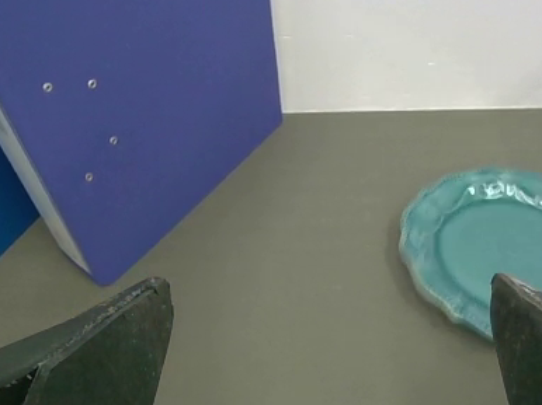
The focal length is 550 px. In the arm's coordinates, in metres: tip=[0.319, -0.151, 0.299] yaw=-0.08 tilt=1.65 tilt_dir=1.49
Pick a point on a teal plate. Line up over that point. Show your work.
Teal plate: at (483, 223)
Going straight down, the gripper lands: below the image
Error right in the image ≈ 0.149 m
Error up in the image ≈ 0.279 m
Image right, in the arm's axes = (cos(yaw), sin(yaw)) = (cos(-0.08), sin(-0.08)) = (0.997, -0.080)
Image up, in the arm's axes = (-sin(yaw), cos(yaw)) = (0.080, 0.997)
Move = error right · image right + error up · image up = 0.149 · (0.997, -0.080) + 0.279 · (0.080, 0.997) = (0.171, 0.266) m
New position = tip + move = (0.319, -0.151) + (0.171, 0.266) = (0.490, 0.115) m
Distance to move = √(0.171² + 0.266²) = 0.316 m
Lined up to begin with (within 0.02 m)? 0.316 ≥ 0.02, so no
